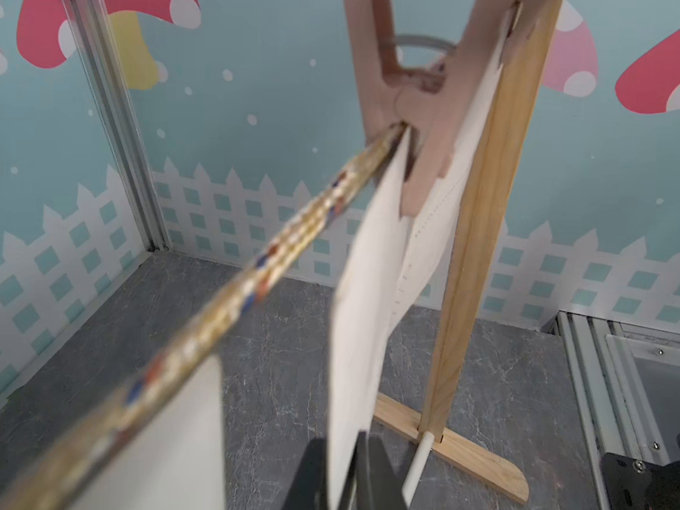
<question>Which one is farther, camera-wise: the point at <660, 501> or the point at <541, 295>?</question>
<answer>point at <541, 295></answer>
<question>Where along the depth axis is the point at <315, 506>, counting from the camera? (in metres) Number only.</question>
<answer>0.073</answer>
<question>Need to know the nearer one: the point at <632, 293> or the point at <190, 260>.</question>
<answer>point at <632, 293></answer>
